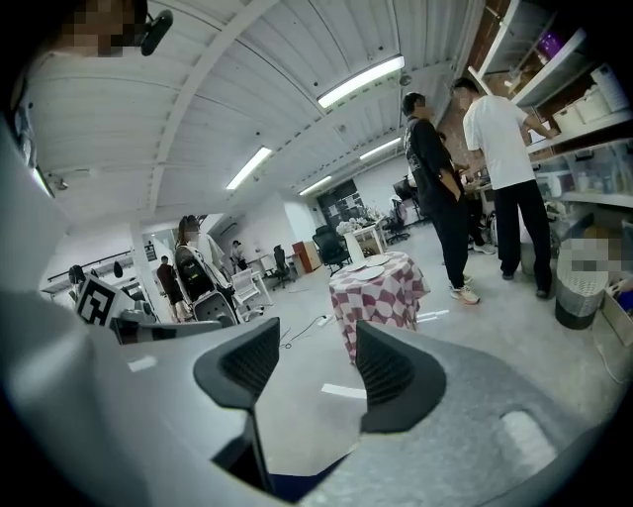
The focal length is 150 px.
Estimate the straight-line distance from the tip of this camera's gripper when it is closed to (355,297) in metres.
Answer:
0.635

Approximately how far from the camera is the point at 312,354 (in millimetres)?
1183

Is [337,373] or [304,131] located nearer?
[337,373]

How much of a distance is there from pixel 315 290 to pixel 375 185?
4338 mm

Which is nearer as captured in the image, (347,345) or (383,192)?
(347,345)

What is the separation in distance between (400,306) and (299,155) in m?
3.706

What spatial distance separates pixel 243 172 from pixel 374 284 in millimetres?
2686

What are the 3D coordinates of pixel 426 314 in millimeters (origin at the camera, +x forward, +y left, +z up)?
(1065, -935, -555)

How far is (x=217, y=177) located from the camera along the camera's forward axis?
266.4 centimetres

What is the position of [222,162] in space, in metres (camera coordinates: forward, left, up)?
(2.318, 1.786, 1.622)

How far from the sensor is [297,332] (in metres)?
1.634

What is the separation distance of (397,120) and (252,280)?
16.721ft

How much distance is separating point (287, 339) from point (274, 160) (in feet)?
10.527

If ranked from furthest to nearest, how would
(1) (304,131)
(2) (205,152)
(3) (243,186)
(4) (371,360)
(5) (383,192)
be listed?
(5) (383,192)
(3) (243,186)
(1) (304,131)
(2) (205,152)
(4) (371,360)

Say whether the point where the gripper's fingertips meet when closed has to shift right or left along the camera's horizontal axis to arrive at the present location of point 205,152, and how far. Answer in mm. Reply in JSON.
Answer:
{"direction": "left", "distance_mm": 1837}

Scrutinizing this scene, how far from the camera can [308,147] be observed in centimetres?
300.0

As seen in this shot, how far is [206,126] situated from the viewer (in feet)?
4.692

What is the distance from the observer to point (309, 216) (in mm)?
5245

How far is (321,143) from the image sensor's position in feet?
10.012

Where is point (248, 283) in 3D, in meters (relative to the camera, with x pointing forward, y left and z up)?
(2.640, 1.285, -0.640)

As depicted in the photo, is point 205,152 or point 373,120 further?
point 373,120

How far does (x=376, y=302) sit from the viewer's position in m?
0.659

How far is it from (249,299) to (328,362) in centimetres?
224.9

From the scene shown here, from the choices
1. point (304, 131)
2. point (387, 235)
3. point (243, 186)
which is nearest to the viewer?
point (304, 131)

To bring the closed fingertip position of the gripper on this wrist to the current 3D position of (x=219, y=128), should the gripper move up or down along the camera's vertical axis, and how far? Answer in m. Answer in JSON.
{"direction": "up", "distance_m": 1.792}

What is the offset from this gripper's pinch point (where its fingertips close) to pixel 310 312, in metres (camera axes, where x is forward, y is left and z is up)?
(1.916, 0.096, -0.832)

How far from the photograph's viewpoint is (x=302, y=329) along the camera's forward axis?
166.9cm
